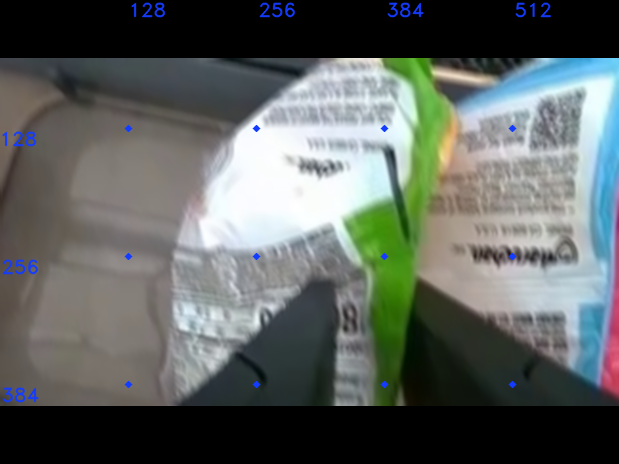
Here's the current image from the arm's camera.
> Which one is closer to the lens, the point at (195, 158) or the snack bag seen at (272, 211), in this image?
The snack bag seen at (272, 211)
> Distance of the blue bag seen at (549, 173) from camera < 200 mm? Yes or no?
Yes
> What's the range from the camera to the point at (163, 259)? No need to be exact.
234 mm
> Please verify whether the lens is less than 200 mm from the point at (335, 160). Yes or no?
Yes
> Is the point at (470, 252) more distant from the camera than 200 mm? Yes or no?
No
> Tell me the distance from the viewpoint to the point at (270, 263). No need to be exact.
125 mm
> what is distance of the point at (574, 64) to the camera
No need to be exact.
121 mm
